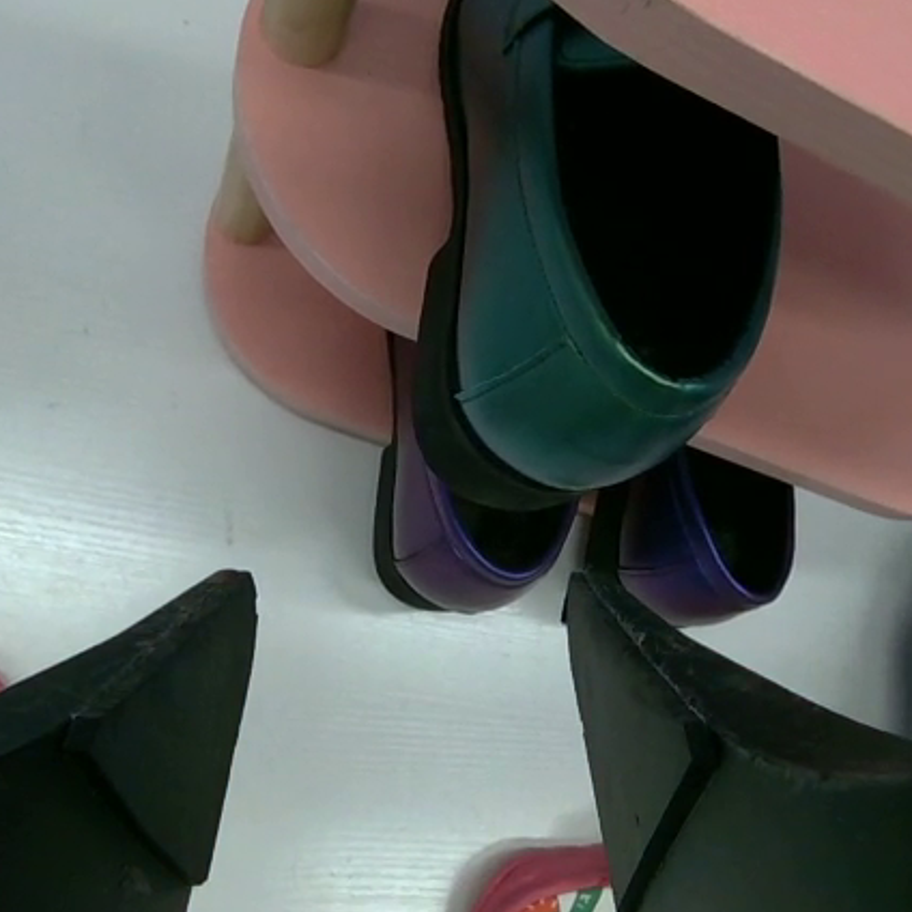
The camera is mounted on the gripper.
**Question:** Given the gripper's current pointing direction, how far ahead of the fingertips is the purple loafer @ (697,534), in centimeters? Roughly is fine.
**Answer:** about 16 cm

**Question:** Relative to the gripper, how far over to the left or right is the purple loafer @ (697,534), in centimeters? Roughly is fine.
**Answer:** 13 cm right

